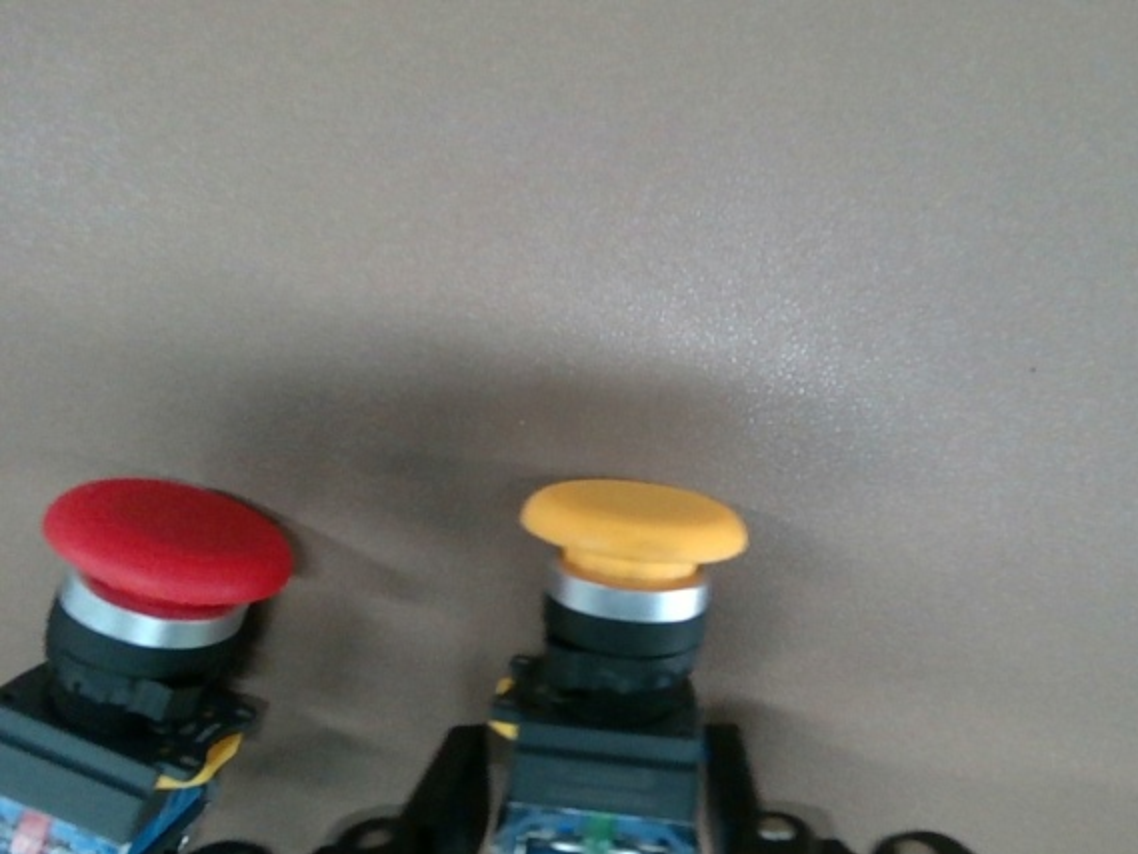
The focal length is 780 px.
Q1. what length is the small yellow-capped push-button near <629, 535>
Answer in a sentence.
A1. Measured along its longest side, the small yellow-capped push-button near <629, 535> is about 3.8 centimeters.

